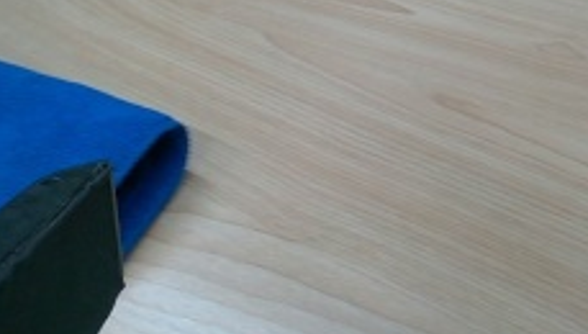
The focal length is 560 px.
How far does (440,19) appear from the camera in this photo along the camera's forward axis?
277 mm

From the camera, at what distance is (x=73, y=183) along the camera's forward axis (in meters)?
0.086

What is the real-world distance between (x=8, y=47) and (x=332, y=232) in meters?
0.201

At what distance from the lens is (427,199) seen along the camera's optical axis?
20.7 centimetres

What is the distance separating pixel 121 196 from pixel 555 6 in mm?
228

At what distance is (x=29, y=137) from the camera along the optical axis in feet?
0.676

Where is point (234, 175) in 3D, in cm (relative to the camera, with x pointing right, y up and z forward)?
(-2.3, -0.3, 22.1)

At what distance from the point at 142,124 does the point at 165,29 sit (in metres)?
0.103

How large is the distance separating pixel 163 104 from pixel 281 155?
6.4 cm

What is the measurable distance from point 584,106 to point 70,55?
241 mm

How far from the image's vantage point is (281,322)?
180 millimetres

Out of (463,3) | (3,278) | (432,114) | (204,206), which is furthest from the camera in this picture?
(463,3)

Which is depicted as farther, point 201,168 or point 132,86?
point 132,86

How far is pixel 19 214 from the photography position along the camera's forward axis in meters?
0.077

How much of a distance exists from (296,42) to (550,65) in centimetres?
11.9

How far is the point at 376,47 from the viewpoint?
0.873 feet

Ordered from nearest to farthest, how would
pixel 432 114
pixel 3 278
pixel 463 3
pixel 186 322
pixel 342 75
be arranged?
pixel 3 278, pixel 186 322, pixel 432 114, pixel 342 75, pixel 463 3

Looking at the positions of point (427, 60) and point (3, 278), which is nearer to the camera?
point (3, 278)

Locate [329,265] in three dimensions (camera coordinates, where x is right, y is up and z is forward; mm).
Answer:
(12, -34, 192)

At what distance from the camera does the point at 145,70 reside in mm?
267

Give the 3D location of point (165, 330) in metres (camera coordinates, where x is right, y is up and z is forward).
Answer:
(-0.041, -0.052, 0.182)

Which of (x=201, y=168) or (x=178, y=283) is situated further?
(x=201, y=168)

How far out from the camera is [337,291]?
185mm
